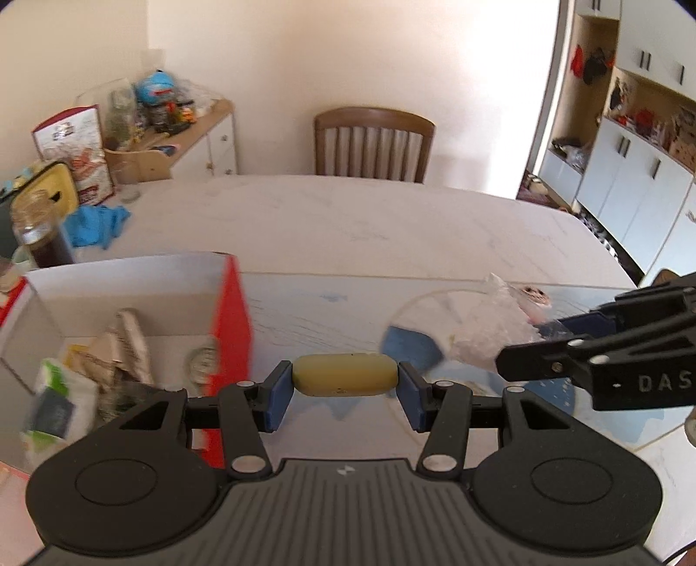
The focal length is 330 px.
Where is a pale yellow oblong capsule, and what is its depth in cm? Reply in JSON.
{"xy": [344, 380], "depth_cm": 13.2}
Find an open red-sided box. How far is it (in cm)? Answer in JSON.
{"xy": [230, 322], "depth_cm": 25.0}
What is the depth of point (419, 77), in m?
1.03
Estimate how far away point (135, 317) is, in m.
0.31
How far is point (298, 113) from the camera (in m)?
1.12
